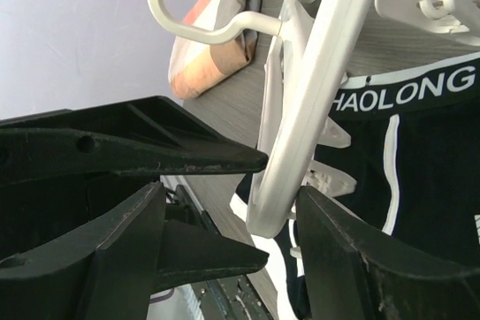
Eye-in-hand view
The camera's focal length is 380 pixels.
**Which half of the photo, left or right, would you crop off to keep the underwear near <478, 158>?
1: right 2: left**
2

**From the viewpoint of someone looking out from the camera, is the underwear near <478, 158> on their left or right?
1: right 2: left**
1

